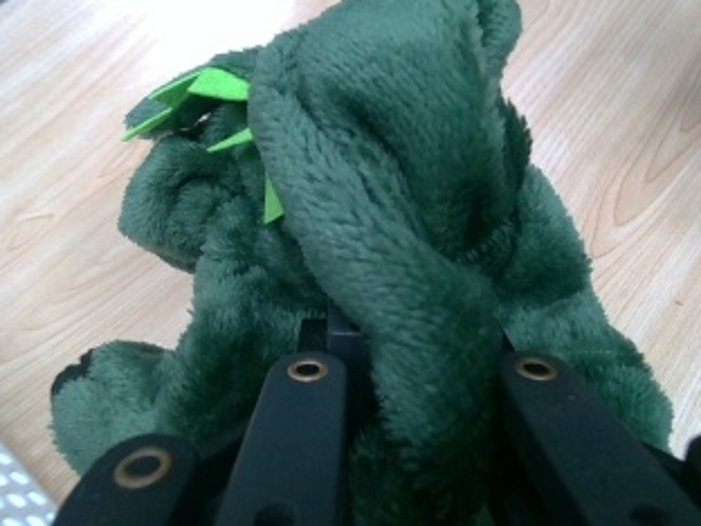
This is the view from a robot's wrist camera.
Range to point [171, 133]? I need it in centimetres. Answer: 12.4 cm
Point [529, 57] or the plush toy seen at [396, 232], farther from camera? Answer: point [529, 57]
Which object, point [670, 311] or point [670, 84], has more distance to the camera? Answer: point [670, 84]
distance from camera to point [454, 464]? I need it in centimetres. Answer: 7.4 cm
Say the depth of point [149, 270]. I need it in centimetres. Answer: 28.5 cm
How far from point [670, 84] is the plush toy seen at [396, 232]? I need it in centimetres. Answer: 35.0 cm
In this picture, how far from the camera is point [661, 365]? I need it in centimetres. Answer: 26.0 cm
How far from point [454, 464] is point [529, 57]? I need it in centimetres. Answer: 33.8 cm
